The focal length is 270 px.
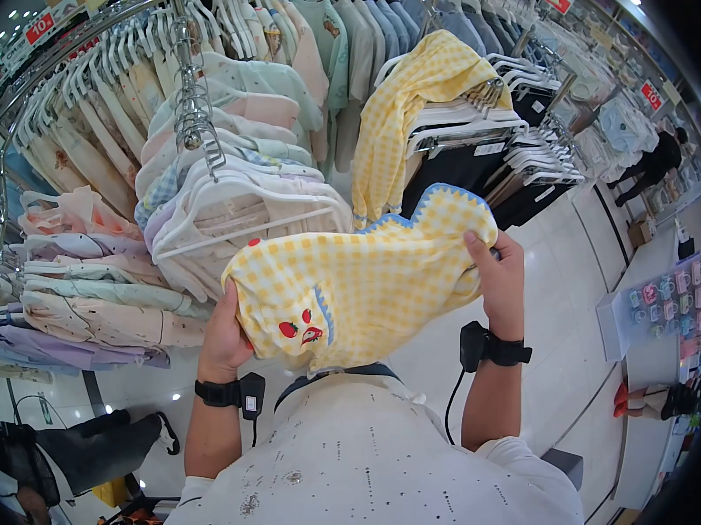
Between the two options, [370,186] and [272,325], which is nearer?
[272,325]

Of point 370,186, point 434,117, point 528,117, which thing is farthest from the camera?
point 528,117

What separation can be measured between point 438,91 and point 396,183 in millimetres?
208

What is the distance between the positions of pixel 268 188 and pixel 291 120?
249 millimetres

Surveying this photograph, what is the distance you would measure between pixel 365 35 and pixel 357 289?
2.008 ft

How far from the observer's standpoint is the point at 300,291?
327 millimetres

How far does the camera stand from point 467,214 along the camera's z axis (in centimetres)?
31.0

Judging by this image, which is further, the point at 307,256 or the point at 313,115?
the point at 313,115

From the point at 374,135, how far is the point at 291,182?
0.17m

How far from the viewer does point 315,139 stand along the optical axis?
846mm

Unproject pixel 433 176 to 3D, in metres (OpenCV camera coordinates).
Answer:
(0.196, -0.198, 0.585)

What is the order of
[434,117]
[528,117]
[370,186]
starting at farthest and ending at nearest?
[528,117], [370,186], [434,117]

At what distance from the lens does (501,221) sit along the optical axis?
2.996 feet

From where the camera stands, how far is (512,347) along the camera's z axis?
0.29 metres

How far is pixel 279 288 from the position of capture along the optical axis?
0.30 metres

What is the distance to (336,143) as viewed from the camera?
0.96 metres

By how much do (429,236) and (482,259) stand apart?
80 millimetres

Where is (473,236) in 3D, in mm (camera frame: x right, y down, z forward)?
(152, -30, 308)

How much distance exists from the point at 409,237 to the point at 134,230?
2.246 feet

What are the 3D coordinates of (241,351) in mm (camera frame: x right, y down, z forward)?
(-147, 125, 337)

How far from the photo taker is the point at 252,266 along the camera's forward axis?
0.973 ft

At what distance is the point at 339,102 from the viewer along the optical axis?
70.6cm

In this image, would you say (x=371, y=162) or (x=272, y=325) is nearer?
(x=272, y=325)
